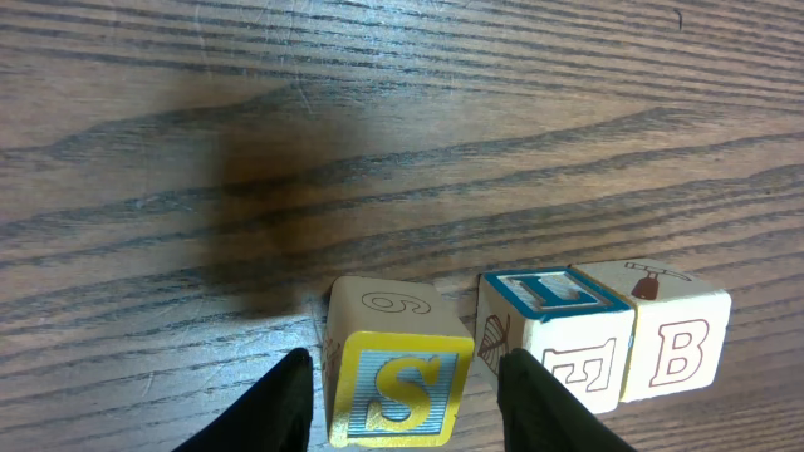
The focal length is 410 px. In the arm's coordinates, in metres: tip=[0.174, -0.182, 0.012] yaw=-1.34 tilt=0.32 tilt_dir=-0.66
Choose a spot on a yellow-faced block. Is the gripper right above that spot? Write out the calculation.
Yellow-faced block: at (400, 344)
Spot straight below the gripper: (399, 371)
Error right in the picture ≈ -0.001 m
Error up in the picture ≈ 0.010 m
Picture right, in the arm's axes = (cos(yaw), sin(yaw)) = (cos(-1.34), sin(-1.34)) = (0.229, -0.973)
Picture up, in the arm's axes = (-sin(yaw), cos(yaw)) = (0.973, 0.229)
Move = error right × picture right + error up × picture up = -0.001 × (0.229, -0.973) + 0.010 × (0.973, 0.229) = (0.010, 0.003) m
New position = tip + move = (0.174, -0.182) + (0.010, 0.003) = (0.184, -0.179) m
Distance to move = √(0.010² + 0.003²) = 0.010 m
Lined up (within 0.02 m)? 0.010 < 0.02, so yes
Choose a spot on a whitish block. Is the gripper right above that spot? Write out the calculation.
Whitish block: at (682, 305)
Spot straight below the gripper: (399, 371)
Error right in the picture ≈ 0.074 m
Error up in the picture ≈ 0.010 m
Picture right, in the arm's axes = (cos(yaw), sin(yaw)) = (cos(-1.34), sin(-1.34)) = (0.229, -0.973)
Picture up, in the arm's axes = (-sin(yaw), cos(yaw)) = (0.973, 0.229)
Move = error right × picture right + error up × picture up = 0.074 × (0.229, -0.973) + 0.010 × (0.973, 0.229) = (0.027, -0.070) m
New position = tip + move = (0.174, -0.182) + (0.027, -0.070) = (0.201, -0.252) m
Distance to move = √(0.027² + (-0.070)²) = 0.075 m
Lined up (within 0.02 m)? 0.075 ≥ 0.02, so no
